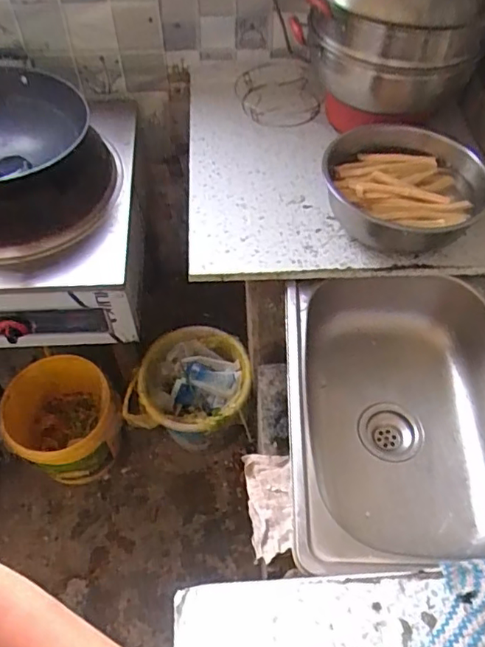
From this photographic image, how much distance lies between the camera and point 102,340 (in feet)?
3.685

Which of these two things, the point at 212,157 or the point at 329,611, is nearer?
the point at 329,611

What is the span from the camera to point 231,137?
1.058 meters

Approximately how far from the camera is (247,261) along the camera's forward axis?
0.902 metres

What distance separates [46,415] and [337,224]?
91.3 cm

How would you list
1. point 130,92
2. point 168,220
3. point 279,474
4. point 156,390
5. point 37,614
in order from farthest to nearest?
point 168,220 > point 156,390 > point 130,92 > point 279,474 > point 37,614

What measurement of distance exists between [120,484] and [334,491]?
0.723 meters

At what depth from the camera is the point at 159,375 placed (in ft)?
4.355

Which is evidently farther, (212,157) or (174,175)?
(174,175)

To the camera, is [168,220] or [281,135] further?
[168,220]

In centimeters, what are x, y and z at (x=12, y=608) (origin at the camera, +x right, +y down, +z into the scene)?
(-16.2, 20.0, 38.1)

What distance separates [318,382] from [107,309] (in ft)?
1.378

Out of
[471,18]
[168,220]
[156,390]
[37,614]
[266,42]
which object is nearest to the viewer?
[37,614]

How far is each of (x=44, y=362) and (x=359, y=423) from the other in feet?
2.633

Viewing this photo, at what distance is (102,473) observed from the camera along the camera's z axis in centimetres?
141.1

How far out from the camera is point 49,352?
4.423 feet

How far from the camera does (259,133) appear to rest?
1.072 meters

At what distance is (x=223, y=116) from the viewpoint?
1.076 meters

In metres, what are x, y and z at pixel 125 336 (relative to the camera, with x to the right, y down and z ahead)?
(-0.239, 0.026, 1.116)

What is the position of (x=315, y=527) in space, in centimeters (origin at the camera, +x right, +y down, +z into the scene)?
(9.4, 26.2, 70.1)

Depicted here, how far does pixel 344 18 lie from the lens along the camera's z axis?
0.831 meters

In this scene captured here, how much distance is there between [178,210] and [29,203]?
0.556 m

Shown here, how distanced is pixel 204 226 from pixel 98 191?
24.0 centimetres
